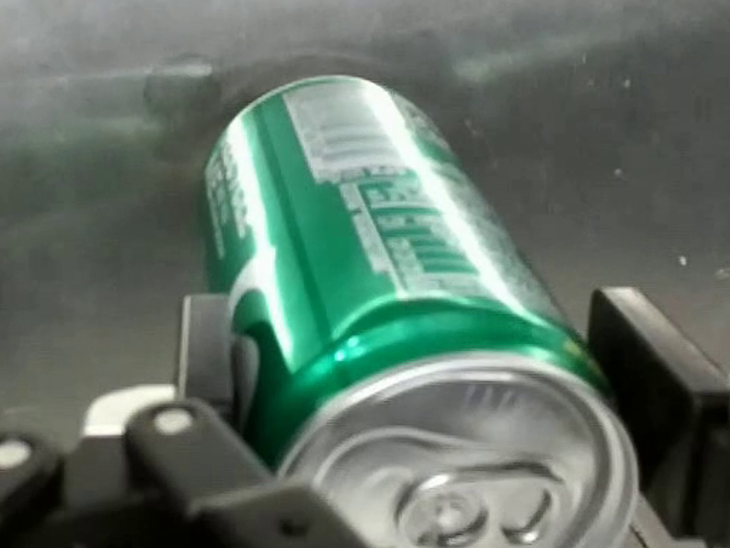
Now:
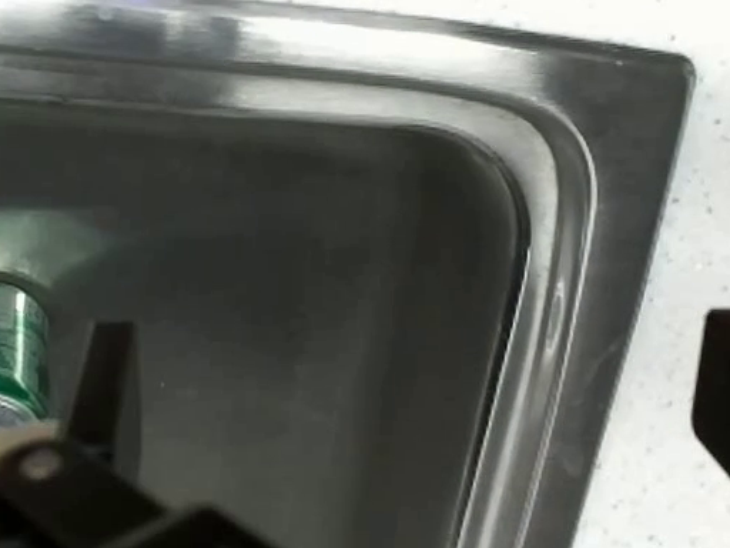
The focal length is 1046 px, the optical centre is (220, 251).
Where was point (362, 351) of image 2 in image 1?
out of view
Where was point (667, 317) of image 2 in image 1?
out of view
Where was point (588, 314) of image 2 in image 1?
out of view
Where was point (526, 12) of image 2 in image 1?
out of view
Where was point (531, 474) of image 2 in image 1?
out of view
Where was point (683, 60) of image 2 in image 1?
out of view
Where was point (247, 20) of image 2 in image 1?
out of view
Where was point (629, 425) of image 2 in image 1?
out of view
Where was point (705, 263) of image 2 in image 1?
out of view
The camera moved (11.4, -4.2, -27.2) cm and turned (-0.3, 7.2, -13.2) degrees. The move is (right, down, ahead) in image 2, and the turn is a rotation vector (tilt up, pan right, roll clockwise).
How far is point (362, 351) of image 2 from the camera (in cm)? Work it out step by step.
In image 1: out of view, so can't triangulate
Depth by eye ≈ 53.2 cm
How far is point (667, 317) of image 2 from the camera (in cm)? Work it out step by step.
In image 1: out of view, so can't triangulate
Depth by eye ≈ 42.1 cm
